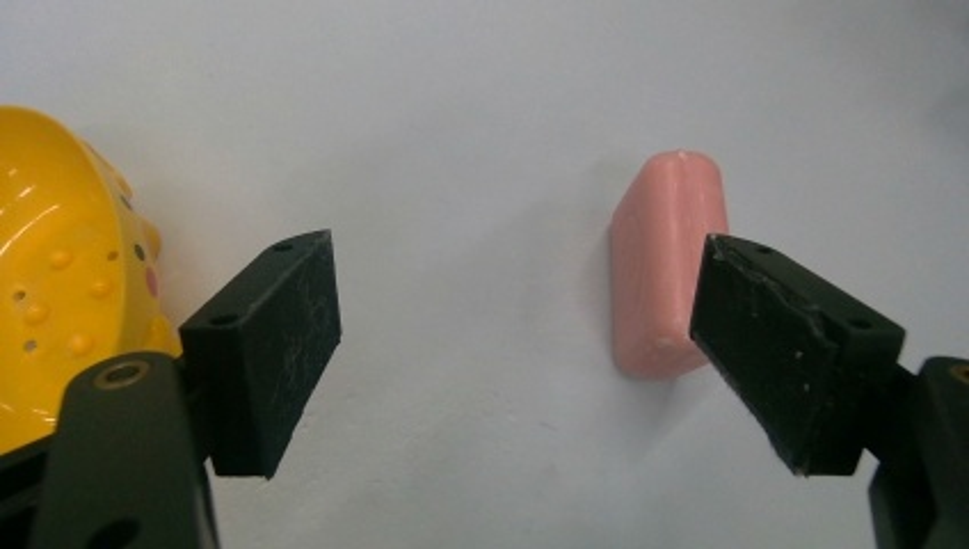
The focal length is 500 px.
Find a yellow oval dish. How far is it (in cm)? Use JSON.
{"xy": [83, 314], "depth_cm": 17.5}
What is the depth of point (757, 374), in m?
0.087
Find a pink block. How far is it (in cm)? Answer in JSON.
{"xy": [670, 211], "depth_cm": 17.0}
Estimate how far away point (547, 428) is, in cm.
19.0
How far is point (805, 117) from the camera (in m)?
0.264
